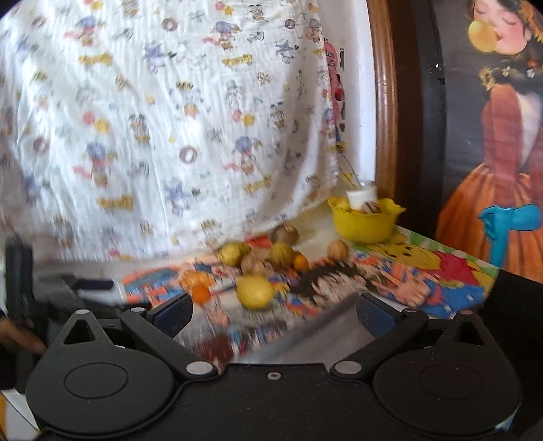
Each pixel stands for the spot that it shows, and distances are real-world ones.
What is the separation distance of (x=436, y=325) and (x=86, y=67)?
22.48 inches

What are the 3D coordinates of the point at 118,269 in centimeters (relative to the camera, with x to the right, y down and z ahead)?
(-32.9, 7.4, 46.1)

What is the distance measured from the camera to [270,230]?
0.661 m

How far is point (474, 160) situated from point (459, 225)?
241 millimetres

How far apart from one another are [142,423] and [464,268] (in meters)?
0.676

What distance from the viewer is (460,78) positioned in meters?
0.573

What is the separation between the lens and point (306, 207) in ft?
2.239

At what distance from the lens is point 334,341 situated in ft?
1.102

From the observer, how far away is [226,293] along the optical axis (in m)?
0.454

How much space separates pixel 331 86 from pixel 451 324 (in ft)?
2.426

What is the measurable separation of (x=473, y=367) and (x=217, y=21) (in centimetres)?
63.7

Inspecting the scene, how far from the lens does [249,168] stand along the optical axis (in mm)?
532

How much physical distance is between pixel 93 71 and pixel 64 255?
1.171 feet

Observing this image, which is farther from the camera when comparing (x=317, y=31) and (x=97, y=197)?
(x=317, y=31)

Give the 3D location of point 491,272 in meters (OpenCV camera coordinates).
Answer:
(0.544, 0.095, 0.458)

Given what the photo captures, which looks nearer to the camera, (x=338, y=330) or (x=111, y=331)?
(x=111, y=331)

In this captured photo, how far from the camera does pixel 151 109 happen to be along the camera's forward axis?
1.290 feet

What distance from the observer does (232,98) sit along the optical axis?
0.468 m

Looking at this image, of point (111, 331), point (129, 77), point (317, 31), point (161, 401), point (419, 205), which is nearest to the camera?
point (161, 401)

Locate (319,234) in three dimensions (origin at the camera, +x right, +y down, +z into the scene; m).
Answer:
(0.130, 0.001, 0.723)

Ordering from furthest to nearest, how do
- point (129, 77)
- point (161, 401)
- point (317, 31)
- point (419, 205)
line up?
point (419, 205), point (317, 31), point (129, 77), point (161, 401)

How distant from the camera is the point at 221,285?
48.2 centimetres

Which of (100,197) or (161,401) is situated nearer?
(161,401)
